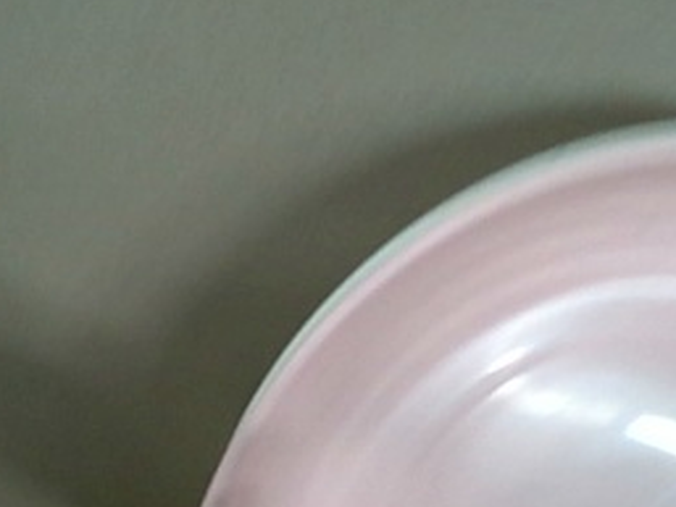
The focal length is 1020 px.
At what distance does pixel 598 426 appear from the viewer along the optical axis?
8.05 inches

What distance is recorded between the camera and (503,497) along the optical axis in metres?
0.203

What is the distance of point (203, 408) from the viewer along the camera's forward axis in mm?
209

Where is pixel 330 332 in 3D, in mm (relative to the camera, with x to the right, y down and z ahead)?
(-2, 14, 180)

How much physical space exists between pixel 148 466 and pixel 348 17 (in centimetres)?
9.9

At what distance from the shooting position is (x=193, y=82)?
199 mm

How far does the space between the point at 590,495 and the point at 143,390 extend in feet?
0.308

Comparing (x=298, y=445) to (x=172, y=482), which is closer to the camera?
(x=298, y=445)

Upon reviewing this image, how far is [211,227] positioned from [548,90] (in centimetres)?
7.2

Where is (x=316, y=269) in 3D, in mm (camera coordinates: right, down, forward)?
(-4, 3, 207)

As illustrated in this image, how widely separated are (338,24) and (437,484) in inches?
3.61

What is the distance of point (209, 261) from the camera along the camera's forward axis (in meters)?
0.204

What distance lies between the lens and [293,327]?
20.8cm

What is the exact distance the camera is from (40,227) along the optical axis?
0.200 metres

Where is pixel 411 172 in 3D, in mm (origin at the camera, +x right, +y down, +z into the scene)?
(15, -16, 206)

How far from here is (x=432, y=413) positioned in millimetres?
195

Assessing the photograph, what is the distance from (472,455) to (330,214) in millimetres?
56

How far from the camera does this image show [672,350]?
20.3cm
